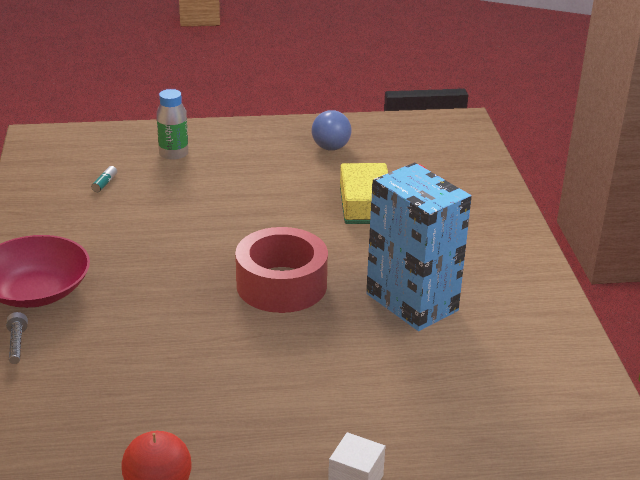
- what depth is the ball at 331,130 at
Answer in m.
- 1.55 m
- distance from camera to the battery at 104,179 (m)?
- 1.48 m
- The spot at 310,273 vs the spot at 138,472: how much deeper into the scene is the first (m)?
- 0.26 m
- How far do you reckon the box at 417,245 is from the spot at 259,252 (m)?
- 0.22 m
